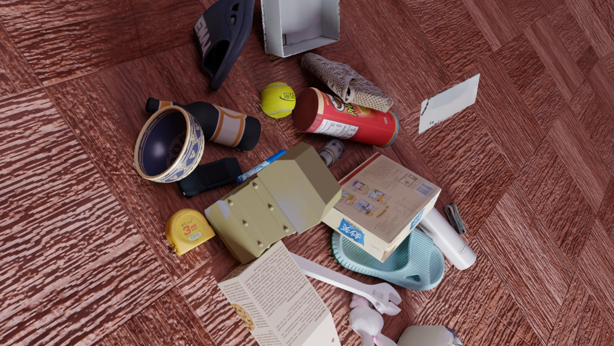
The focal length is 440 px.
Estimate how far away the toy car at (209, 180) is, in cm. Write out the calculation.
Edge pixels: (178, 187), (240, 166)
Actual size across the line of sight ≈ 10.4 cm
Size in pixels = √((240 - 178)² + (187 - 166)²) = 65 px
Distance from the camera = focal length · actual size / size in pixels = 440 · 10.4 / 65 = 70.4 cm
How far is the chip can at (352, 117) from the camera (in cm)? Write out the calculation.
Edge pixels: (294, 108), (399, 128)
Actual size across the line of sight ≈ 21.6 cm
Size in pixels = √((399 - 294)² + (128 - 108)²) = 107 px
Distance from the camera = focal length · actual size / size in pixels = 440 · 21.6 / 107 = 88.8 cm
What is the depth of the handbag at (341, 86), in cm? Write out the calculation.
Edge pixels: (306, 53), (385, 112)
Actual size across the line of sight ≈ 20.0 cm
Size in pixels = √((385 - 306)² + (112 - 53)²) = 99 px
Distance from the camera = focal length · actual size / size in pixels = 440 · 20.0 / 99 = 88.9 cm
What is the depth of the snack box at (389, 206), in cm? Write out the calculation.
Edge pixels: (404, 166), (353, 243)
Actual size across the line of sight ≈ 17.3 cm
Size in pixels = √((404 - 353)² + (243 - 166)²) = 92 px
Distance from the camera = focal length · actual size / size in pixels = 440 · 17.3 / 92 = 82.7 cm
